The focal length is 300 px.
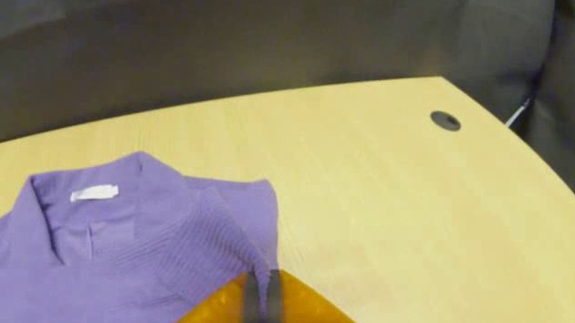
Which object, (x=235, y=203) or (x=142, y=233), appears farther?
(x=235, y=203)

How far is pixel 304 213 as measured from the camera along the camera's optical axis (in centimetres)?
30.4

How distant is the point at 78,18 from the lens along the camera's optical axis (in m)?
0.284

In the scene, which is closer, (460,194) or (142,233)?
(142,233)

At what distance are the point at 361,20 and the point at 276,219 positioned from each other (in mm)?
395

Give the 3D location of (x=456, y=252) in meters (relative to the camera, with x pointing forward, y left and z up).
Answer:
(0.266, -0.187, -0.113)

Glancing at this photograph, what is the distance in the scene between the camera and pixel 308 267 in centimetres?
25.3

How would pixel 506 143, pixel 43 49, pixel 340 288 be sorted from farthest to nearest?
pixel 506 143 → pixel 43 49 → pixel 340 288

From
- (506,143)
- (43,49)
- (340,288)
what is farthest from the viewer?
(506,143)

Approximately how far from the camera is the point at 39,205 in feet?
0.799

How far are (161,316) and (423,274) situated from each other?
0.243 metres

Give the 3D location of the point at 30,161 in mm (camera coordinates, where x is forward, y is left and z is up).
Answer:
(321, 394, -6)

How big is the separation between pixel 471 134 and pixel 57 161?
673 mm

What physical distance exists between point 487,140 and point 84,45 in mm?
680

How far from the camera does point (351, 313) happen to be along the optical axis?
21.5cm

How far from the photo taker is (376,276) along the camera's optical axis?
246 millimetres

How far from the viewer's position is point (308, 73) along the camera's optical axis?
19.46 inches

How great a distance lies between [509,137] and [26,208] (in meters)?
0.774

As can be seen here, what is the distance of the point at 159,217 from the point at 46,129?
34.6cm

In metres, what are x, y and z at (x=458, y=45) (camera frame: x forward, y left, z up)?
(0.520, -0.388, 0.285)

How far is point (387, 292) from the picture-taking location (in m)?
0.232

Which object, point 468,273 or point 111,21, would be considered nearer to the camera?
point 468,273

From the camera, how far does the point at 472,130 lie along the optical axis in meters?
0.450
